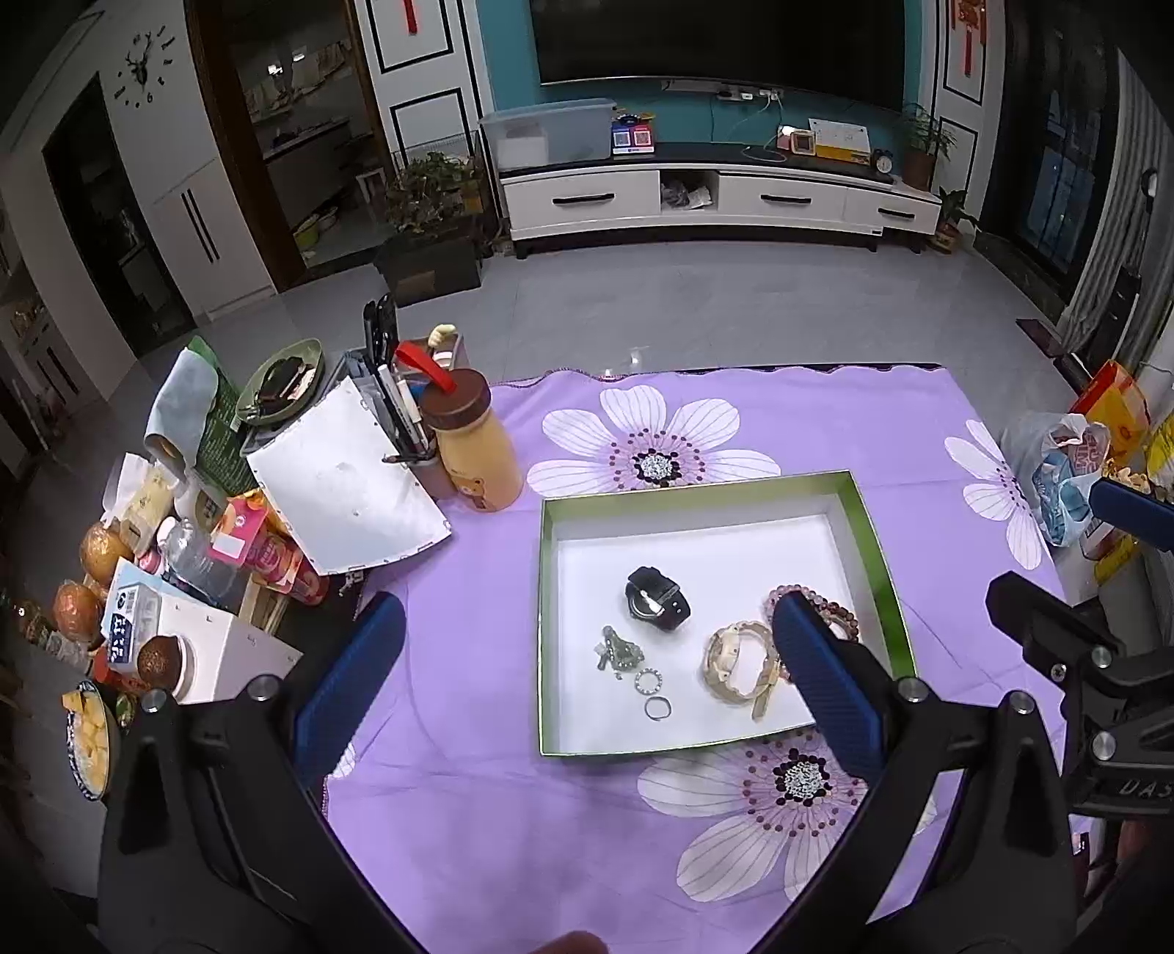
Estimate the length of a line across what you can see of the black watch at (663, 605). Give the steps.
Physical span ≈ 5.4 cm
Edges: (627, 580), (684, 621)
Span in pixels = sqrt((684 - 627)^2 + (621 - 580)^2) = 70 px
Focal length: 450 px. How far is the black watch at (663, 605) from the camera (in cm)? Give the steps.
Depth = focal length * physical span / span in pixels = 450 * 5.4 / 70 = 34.7 cm
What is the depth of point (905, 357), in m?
1.209
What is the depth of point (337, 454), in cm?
41.3
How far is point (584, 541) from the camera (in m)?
0.420
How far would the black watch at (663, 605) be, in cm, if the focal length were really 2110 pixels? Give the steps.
Depth = focal length * physical span / span in pixels = 2110 * 5.4 / 70 = 162.8 cm
